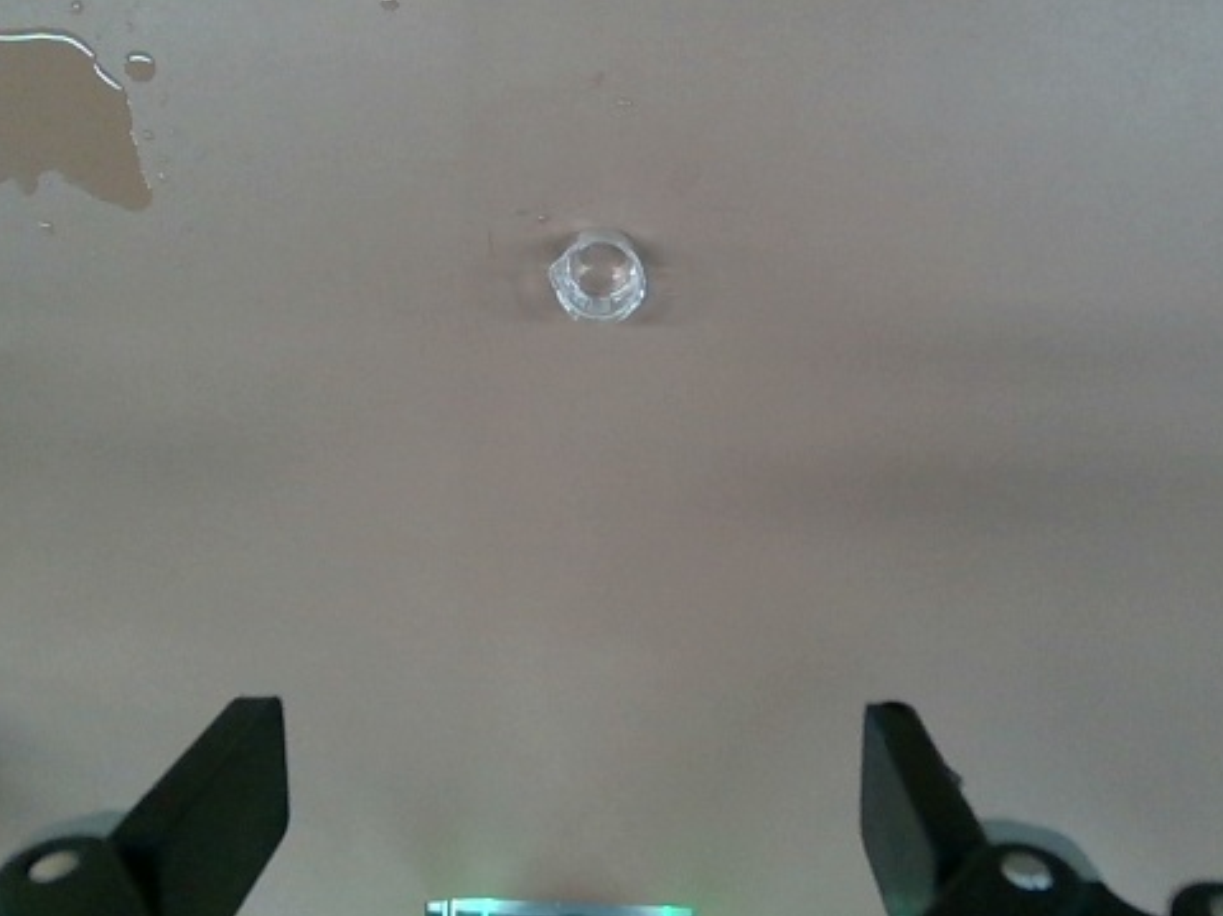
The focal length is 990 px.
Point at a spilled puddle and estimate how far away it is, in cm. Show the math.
Pixel: (34, 95)
Edges: (30, 193), (56, 32)
Apparent span = sqrt((56 - 30)^2 + (193 - 32)^2) = 163 px
True span: about 9.3 cm
Depth = focal length * true span / apparent span = 990 * 9.3 / 163 = 56.5 cm
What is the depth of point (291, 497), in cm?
62.6
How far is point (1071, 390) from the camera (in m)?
0.620
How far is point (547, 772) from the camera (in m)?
0.688
